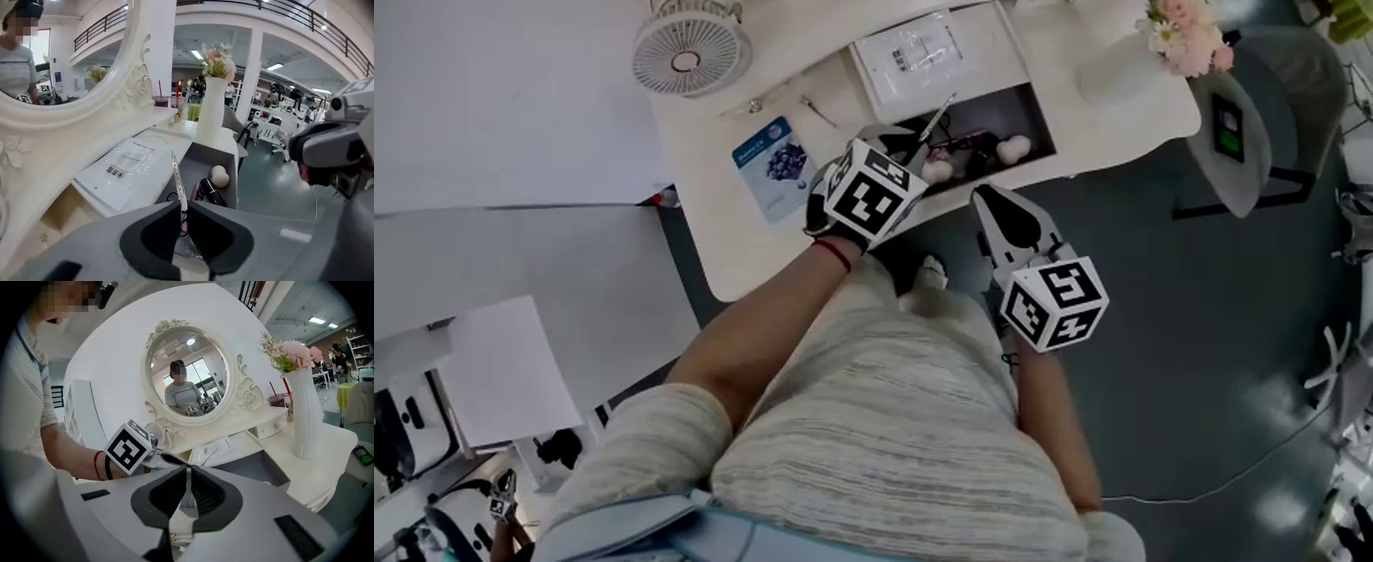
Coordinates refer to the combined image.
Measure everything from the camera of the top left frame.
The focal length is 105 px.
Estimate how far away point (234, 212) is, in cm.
7.0
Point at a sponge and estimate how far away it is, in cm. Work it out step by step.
Pixel: (219, 176)
Edges: (213, 166), (224, 187)
Size in pixels = √((224 − 213)² + (187 − 166)²) = 24 px
True size ≈ 5.4 cm
Distance = focal length × true size ÷ size in pixels = 105 × 5.4 ÷ 24 = 23.6 cm
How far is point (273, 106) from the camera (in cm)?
211.9
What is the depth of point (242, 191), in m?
1.130
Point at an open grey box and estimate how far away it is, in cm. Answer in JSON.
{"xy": [201, 156], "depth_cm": 29.5}
